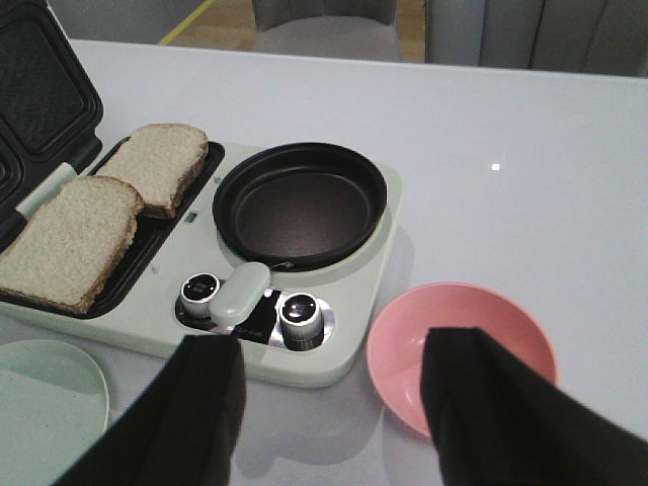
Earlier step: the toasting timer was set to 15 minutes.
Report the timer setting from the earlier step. The timer was set to 15 minutes.
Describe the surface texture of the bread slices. The slices have a pale, finely porous crumb with a browner crust around the edges.
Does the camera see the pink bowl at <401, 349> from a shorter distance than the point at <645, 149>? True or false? True.
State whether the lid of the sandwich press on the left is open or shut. Open
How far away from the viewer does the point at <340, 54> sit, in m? It's 1.492 m away.
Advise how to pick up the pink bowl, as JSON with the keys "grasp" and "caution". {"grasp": "pinch the rim from above with one finger inside and one outside", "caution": "grip gently and avoid knocking the appliance beside it"}
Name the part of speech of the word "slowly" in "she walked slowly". The word "slowly" is an adverb.
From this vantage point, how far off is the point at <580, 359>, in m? It's about 0.417 m away.
